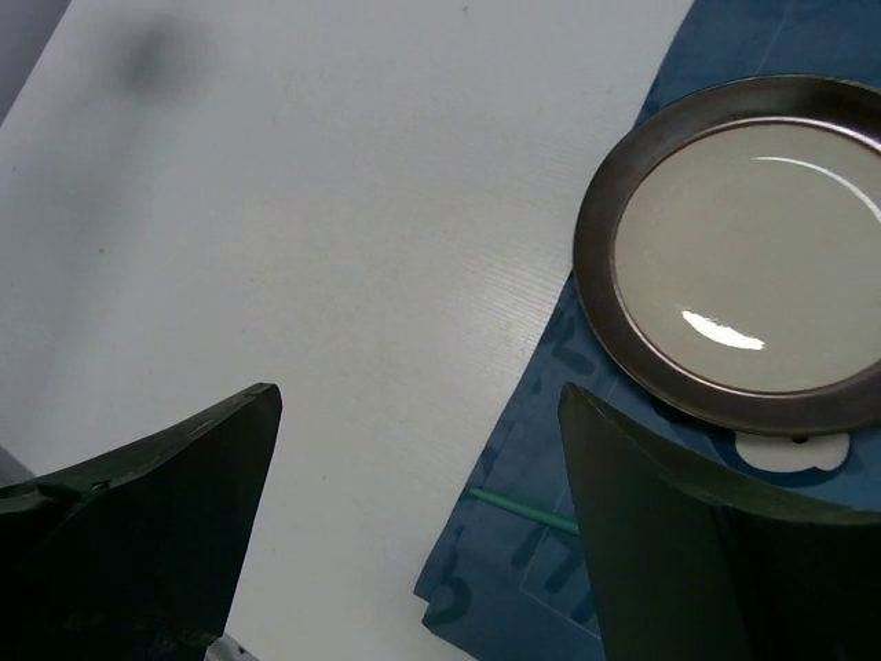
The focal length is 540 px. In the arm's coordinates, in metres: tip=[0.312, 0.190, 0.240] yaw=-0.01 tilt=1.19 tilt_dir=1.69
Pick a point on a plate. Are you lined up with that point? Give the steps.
Plate: at (595, 234)
Spot straight below the gripper: (536, 454)
Error right in the picture ≈ 0.049 m
Error up in the picture ≈ 0.139 m
Picture right, in the arm's axes = (cos(yaw), sin(yaw)) = (cos(-0.01), sin(-0.01)) = (1.000, -0.010)
Picture up, in the arm's axes = (-sin(yaw), cos(yaw)) = (0.010, 1.000)
Move = error right · picture right + error up · picture up = 0.049 · (1.000, -0.010) + 0.139 · (0.010, 1.000) = (0.050, 0.139) m
Target = tip + move = (0.312, 0.190) + (0.050, 0.139) = (0.362, 0.329) m
Length of the move = √(0.050² + 0.139²) = 0.148 m
Lined up (within 0.02 m)? 0.148 ≥ 0.02, so no
